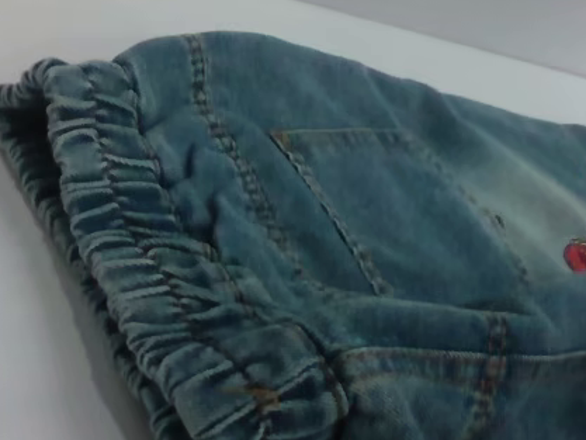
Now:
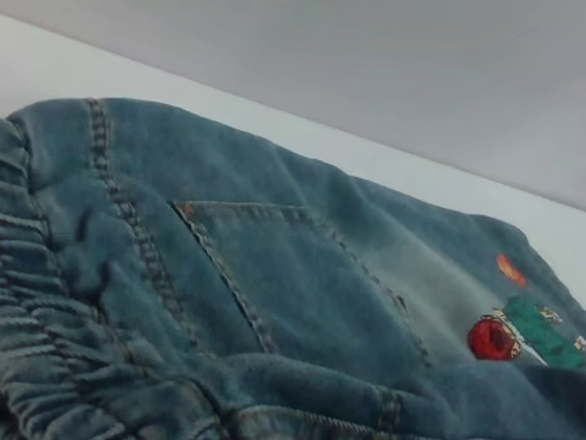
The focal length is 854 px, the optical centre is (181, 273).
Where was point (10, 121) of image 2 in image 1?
[118, 64]
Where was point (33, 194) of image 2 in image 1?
[143, 135]
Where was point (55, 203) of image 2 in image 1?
[164, 141]
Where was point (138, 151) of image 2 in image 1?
[235, 83]
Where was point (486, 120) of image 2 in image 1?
[580, 22]
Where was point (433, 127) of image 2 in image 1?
[524, 32]
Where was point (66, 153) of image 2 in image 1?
[169, 92]
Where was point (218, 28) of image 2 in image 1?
out of view
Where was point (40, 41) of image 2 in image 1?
out of view
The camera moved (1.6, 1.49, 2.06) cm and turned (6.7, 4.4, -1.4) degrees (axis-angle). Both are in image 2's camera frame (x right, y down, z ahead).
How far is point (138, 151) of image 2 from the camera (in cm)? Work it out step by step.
Same point in image 1: (235, 83)
Lens distortion: small
With the camera's turn undone = (235, 83) rotated by (-6.7, -4.4, 1.4) degrees = (172, 186)
Shift in y = 186 - 151 = 35 px
Pixels from centre = 186 - 273 = -87 px
Depth = (focal length * move down - pixels from centre * move ahead) / shift = (854 * 1.49 - (-87) * 2.06) / 35 = (1272.46 - (-179.22)) / 35 = 1451.68 / 35 = 41.5 cm
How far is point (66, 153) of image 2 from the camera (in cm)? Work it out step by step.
Same point in image 1: (169, 92)
Lens distortion: small
With the camera's turn undone = (169, 92) rotated by (-6.7, -4.4, 1.4) degrees = (107, 193)
Shift in x = 107 - 66 = 41 px
Pixels from centre = 107 - 181 = -74 px
Depth = (focal length * move right - pixels from centre * move ahead) / shift = (854 * 1.6 - (-74) * 2.06) / 41 = (1366.4 - (-152.44)) / 41 = 1518.84 / 41 = 37.0 cm
